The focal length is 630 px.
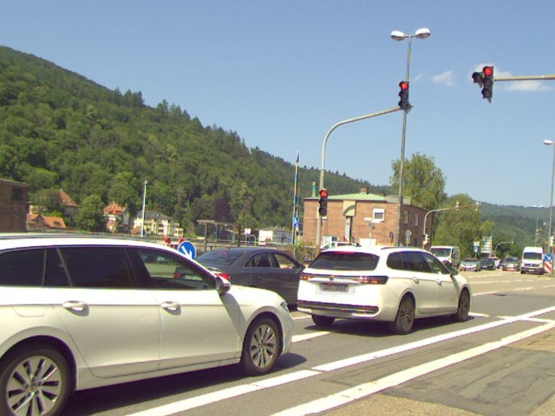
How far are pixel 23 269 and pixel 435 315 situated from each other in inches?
382

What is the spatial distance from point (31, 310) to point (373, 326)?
705 cm

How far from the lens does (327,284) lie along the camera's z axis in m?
10.5

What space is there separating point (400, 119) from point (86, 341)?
76.6 feet

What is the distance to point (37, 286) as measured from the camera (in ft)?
16.4

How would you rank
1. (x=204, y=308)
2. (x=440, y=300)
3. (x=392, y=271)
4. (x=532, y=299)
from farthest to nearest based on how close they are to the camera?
(x=532, y=299), (x=440, y=300), (x=392, y=271), (x=204, y=308)

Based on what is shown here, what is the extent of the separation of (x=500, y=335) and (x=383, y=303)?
1995mm

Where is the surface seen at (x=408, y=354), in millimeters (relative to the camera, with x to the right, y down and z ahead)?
(1723, 1862, 8259)

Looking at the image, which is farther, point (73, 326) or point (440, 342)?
point (440, 342)

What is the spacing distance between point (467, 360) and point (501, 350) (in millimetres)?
1172

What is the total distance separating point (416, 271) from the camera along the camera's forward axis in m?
11.5

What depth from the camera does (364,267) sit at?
10288 mm

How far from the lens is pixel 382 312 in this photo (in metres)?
10.4

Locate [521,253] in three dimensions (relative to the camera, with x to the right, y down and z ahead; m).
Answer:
(23.42, 4.24, 60.49)

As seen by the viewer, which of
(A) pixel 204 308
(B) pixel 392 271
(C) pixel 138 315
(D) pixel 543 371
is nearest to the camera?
(C) pixel 138 315

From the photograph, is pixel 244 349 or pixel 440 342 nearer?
pixel 244 349

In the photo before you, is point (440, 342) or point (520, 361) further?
point (440, 342)

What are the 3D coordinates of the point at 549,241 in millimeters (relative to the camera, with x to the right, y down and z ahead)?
(23423, 2771, 54252)

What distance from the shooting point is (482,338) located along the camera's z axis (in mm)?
9898

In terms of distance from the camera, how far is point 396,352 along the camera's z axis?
8.43 meters

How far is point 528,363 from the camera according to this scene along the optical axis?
7823 mm

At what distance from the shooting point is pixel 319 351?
8211 mm

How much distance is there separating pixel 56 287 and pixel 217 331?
74.6 inches
